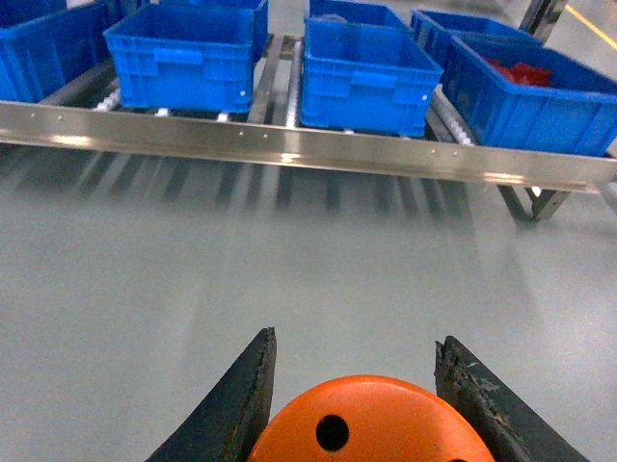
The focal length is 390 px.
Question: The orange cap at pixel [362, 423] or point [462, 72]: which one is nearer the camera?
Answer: Pretty sure it's the orange cap at pixel [362, 423].

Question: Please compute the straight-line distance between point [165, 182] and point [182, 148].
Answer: I get 399 millimetres.

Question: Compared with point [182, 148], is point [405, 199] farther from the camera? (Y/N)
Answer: Y

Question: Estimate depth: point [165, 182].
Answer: Close to 1289 millimetres.

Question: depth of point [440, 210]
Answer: Its depth is about 1322 millimetres.

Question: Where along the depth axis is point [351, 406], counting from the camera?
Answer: Close to 69 millimetres.

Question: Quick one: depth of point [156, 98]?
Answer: 946 millimetres.

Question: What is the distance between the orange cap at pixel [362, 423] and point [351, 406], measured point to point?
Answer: About 3 millimetres apart.

